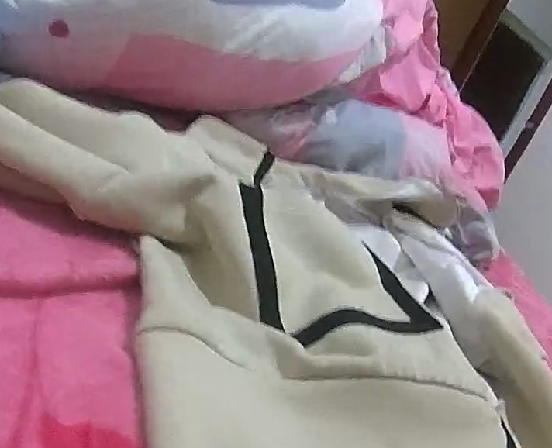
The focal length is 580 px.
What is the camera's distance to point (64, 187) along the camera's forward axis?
1.093 feet

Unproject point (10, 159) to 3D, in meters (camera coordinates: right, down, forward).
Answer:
(-0.157, -0.044, 0.322)

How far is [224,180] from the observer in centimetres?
36.1

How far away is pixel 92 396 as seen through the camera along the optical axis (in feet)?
0.726

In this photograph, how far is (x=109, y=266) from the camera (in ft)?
0.995

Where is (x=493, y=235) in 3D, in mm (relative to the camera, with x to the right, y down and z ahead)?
(382, 6, 964)

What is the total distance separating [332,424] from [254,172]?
37.2cm

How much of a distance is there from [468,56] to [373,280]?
113.32 inches

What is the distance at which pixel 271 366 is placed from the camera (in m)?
0.289

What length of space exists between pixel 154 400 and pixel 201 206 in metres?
0.149

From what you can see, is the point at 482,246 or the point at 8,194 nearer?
the point at 8,194

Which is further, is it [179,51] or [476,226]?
[476,226]

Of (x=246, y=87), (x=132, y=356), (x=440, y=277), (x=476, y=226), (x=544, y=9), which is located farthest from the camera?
(x=544, y=9)

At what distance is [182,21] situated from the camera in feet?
1.872

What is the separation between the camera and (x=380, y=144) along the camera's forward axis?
75.5 cm

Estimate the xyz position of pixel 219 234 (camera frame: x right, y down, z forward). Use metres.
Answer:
(-0.033, 0.006, 0.338)

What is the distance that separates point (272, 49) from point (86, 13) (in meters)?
0.216

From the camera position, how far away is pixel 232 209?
34.7 centimetres

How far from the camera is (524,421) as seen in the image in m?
0.400

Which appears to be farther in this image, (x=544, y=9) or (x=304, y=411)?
(x=544, y=9)

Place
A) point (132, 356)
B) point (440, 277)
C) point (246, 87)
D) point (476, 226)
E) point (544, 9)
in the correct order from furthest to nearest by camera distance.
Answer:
point (544, 9) > point (476, 226) > point (246, 87) > point (440, 277) > point (132, 356)

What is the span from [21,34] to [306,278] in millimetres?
393

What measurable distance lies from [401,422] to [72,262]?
0.189 m
